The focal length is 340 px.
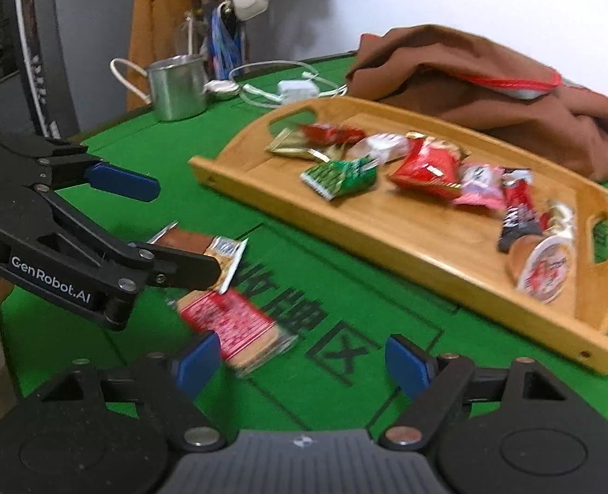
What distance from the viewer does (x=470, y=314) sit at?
201mm

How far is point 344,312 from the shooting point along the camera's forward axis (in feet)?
0.680

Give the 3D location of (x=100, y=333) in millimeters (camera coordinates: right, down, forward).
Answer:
(-132, 56, 192)

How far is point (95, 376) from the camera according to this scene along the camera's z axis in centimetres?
7.4

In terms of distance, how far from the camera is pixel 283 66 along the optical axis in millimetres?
721

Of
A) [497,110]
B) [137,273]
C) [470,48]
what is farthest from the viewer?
[470,48]

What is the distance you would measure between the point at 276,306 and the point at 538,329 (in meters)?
0.163

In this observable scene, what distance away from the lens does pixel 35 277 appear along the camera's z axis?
9.4cm

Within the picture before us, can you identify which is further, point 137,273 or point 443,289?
point 443,289

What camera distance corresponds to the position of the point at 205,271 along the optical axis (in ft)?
0.553

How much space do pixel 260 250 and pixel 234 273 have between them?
27mm

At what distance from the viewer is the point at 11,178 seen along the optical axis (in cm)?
12.2

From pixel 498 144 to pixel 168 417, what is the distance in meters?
0.411

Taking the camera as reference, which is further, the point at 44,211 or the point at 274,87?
the point at 274,87

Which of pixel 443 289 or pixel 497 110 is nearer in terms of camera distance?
pixel 443 289

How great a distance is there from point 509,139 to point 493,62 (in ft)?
0.372

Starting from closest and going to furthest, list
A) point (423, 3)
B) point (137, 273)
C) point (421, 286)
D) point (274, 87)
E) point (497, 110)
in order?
point (137, 273), point (421, 286), point (497, 110), point (274, 87), point (423, 3)

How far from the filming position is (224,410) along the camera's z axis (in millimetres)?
159

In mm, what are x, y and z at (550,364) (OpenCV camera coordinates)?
(153, 72, 166)

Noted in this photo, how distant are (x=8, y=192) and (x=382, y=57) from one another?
0.468 m

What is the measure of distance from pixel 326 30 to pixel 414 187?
92.4cm

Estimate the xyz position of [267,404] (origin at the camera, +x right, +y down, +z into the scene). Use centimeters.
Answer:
(-1.8, 8.0, 16.2)

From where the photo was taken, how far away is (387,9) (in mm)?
778
